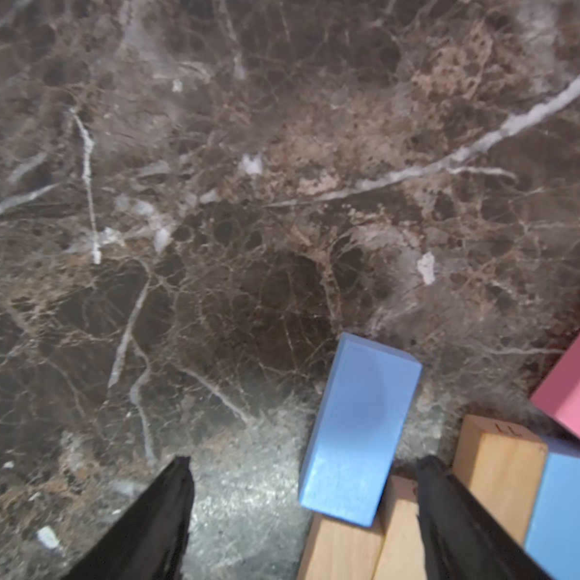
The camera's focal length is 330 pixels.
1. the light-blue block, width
Best guess: 1.2 in.
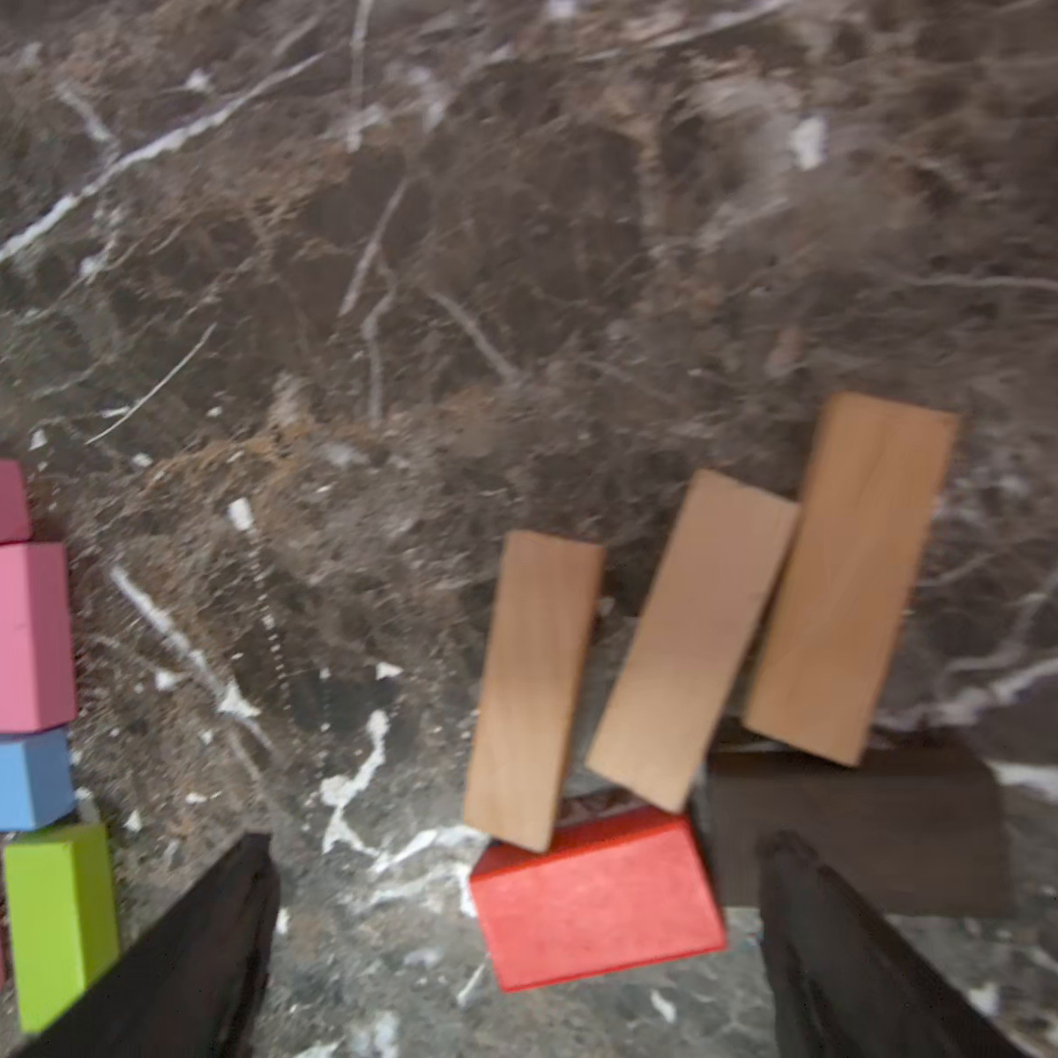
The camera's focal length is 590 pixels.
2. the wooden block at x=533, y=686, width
Best guess: 1.0 in.
